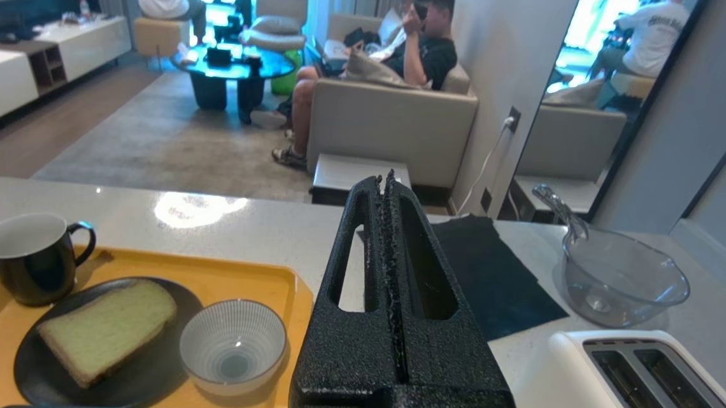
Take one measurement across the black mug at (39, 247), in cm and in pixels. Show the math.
Actual size ~ 11.8 cm
Opposite edges: (23, 214), (64, 295)
Size in the image = sqrt((64 - 23)**2 + (295 - 214)**2) = 91 px
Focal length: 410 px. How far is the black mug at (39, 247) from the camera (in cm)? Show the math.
Distance from the camera = focal length * actual size / size in the image = 410 * 11.8 / 91 = 53.2 cm
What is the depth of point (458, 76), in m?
2.11
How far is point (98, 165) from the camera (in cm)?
237.0
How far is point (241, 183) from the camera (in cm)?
236.8
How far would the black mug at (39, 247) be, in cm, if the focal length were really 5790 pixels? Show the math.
Distance from the camera = focal length * actual size / size in the image = 5790 * 11.8 / 91 = 750.8 cm
